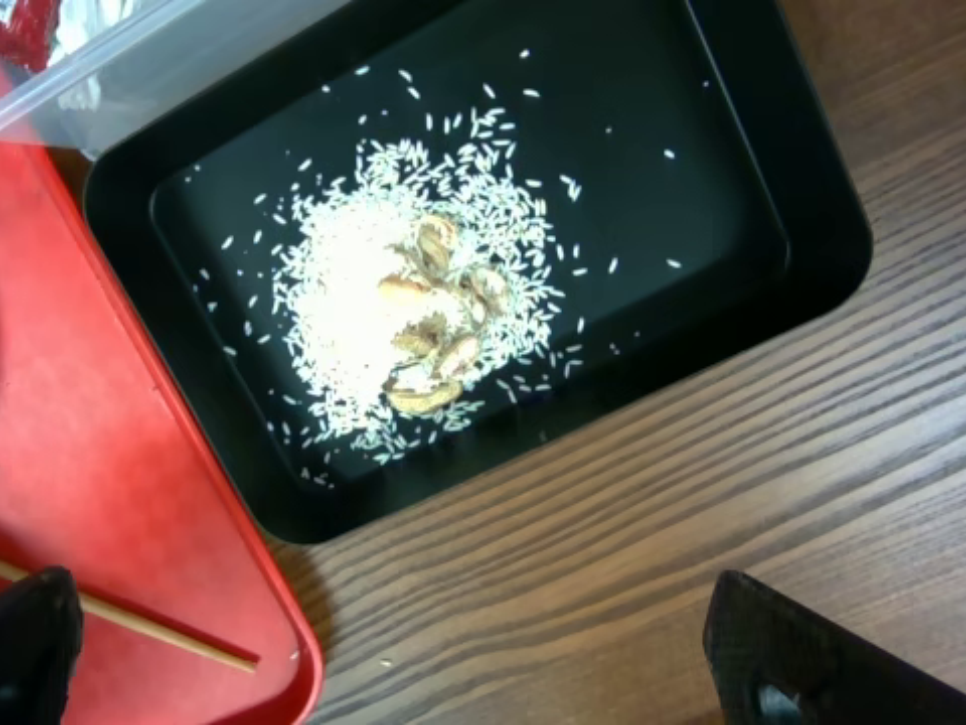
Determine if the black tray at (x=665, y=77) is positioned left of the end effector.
no
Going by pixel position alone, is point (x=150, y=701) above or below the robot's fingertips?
below
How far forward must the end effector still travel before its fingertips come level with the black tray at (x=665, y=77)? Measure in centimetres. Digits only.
22.2
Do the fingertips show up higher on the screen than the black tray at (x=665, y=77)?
no
